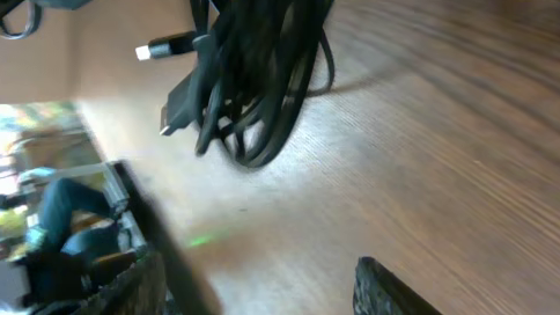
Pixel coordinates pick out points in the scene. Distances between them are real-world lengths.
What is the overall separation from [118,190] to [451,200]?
483mm

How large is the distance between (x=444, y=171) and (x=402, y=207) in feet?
0.106

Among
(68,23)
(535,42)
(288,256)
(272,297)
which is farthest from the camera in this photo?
(68,23)

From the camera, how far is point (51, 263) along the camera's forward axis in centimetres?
39.9

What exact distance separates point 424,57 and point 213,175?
23.0 centimetres

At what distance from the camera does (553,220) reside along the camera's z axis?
0.149 meters

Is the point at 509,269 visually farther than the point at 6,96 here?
No

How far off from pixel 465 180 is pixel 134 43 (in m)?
0.428

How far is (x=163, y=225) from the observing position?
47.9 centimetres

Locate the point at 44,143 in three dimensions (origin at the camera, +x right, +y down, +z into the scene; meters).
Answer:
(-1.525, -0.092, 2.346)

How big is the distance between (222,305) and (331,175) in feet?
0.721

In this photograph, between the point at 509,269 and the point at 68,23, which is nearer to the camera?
the point at 509,269

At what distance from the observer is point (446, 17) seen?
0.165m

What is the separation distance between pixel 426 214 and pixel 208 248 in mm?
254

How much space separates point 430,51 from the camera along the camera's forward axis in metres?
0.173

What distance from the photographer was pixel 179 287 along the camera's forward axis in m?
0.437

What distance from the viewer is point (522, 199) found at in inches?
6.12

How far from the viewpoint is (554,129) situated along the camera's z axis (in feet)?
0.468

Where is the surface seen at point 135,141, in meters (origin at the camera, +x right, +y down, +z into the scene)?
(-0.203, -0.022, 0.518)

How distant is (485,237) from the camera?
170 mm

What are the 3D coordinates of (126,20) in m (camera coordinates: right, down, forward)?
(-0.203, -0.181, 0.476)

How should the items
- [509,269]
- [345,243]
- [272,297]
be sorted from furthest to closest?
[272,297] > [345,243] > [509,269]

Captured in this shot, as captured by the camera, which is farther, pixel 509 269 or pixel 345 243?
pixel 345 243
